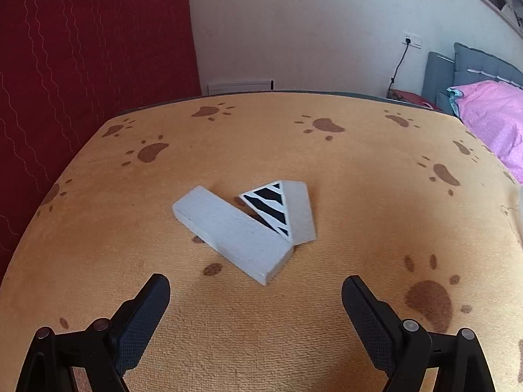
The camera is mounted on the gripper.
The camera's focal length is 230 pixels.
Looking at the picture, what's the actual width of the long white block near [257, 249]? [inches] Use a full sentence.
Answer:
In reality, the long white block near [257, 249] is 1.2 inches wide.
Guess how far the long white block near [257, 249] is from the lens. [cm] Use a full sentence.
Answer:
In this image, the depth of the long white block near [257, 249] is roughly 13.9 centimetres.
